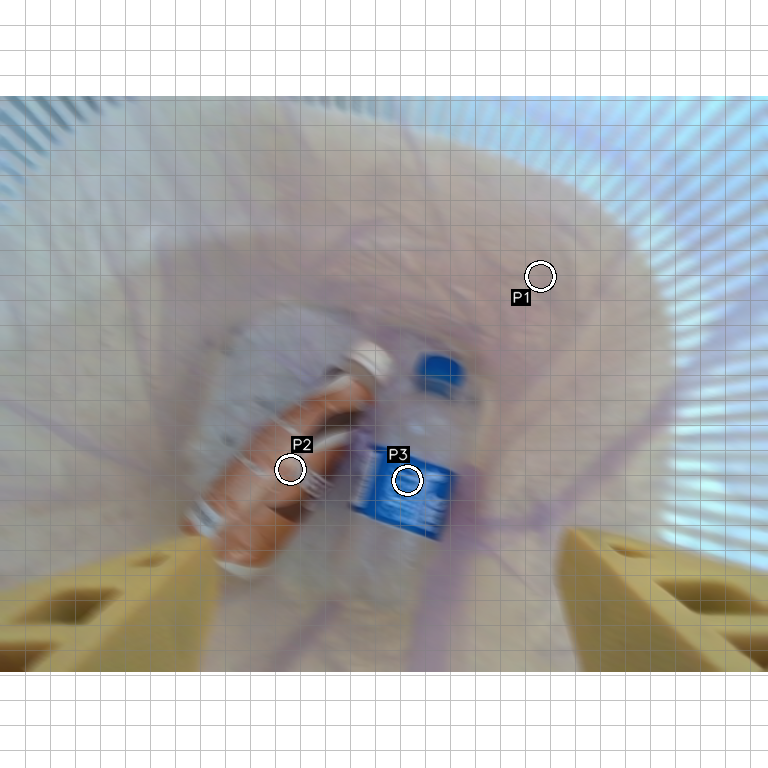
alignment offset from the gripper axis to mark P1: 68 mm right, 24 mm up
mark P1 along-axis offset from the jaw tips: 132 mm
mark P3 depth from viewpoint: 271 mm
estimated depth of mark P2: 275 mm
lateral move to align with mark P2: 55 mm left
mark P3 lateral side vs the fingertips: right
